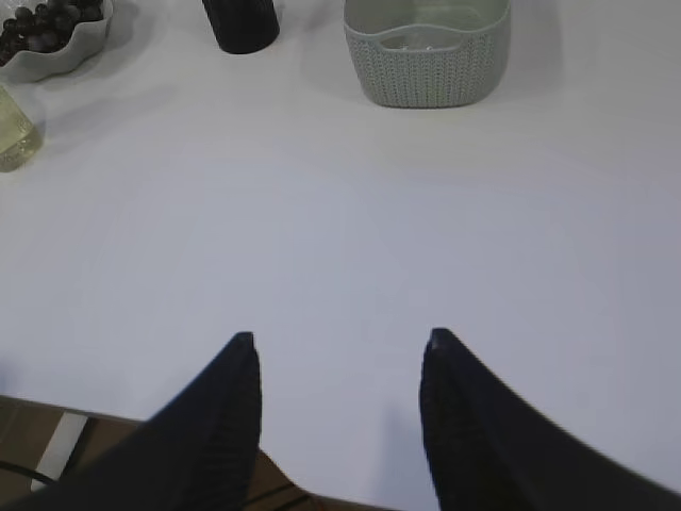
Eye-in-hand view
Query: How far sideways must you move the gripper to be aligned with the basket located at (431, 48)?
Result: Something like 8.8 cm right.
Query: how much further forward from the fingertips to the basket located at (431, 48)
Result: 37.5 cm or so.
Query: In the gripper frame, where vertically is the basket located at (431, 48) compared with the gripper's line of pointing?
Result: 3.3 cm up in the wrist view.
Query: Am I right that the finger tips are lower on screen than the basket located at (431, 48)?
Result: Yes.
